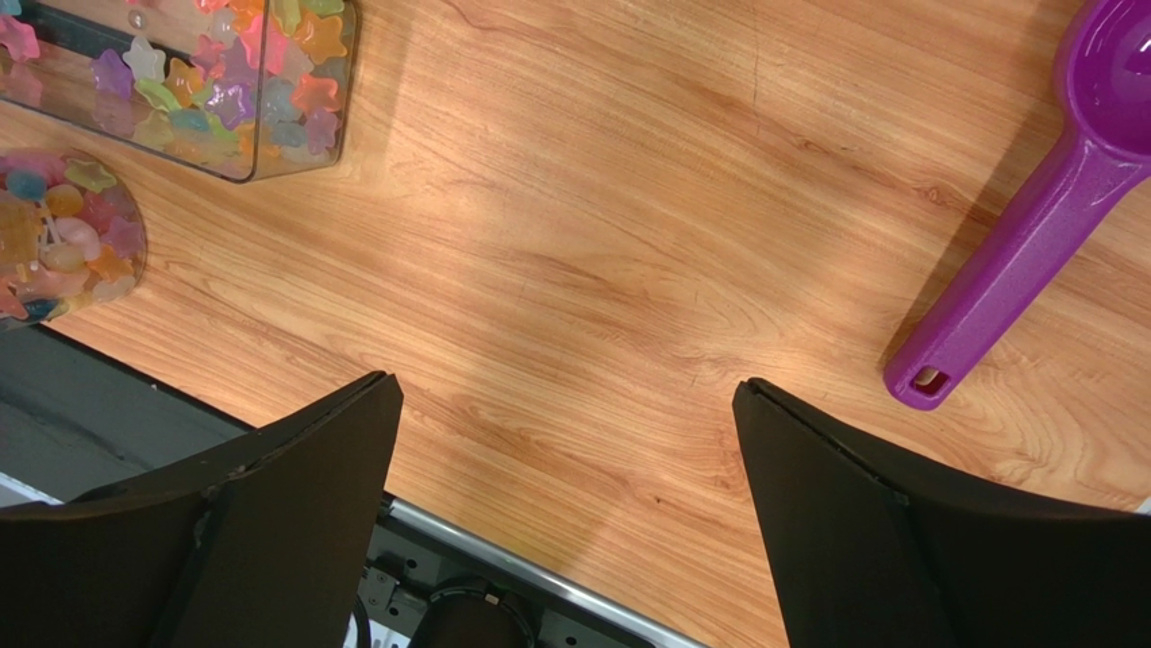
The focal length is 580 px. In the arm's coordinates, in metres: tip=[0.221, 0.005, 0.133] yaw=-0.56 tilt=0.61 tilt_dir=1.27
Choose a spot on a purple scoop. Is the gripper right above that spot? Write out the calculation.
Purple scoop: pixel (1097, 162)
Going straight down, the gripper lands at: (617, 280)
Offset right in the image: about 0.157 m
Offset up in the image: about 0.054 m
Image right, in the arm's axes = (cos(yaw), sin(yaw)) = (cos(-0.56), sin(-0.56)) = (0.847, -0.531)
Image up, in the arm's axes = (-sin(yaw), cos(yaw)) = (0.531, 0.847)
Move = offset right * image right + offset up * image up = 0.157 * (0.847, -0.531) + 0.054 * (0.531, 0.847) = (0.162, -0.038) m
New position = tip + move = (0.221, 0.005) + (0.162, -0.038) = (0.383, -0.033) m
Length of the move = sqrt(0.162^2 + (-0.038)^2) = 0.166 m
Lined up (within 0.02 m)? 0.166 >= 0.02, so no
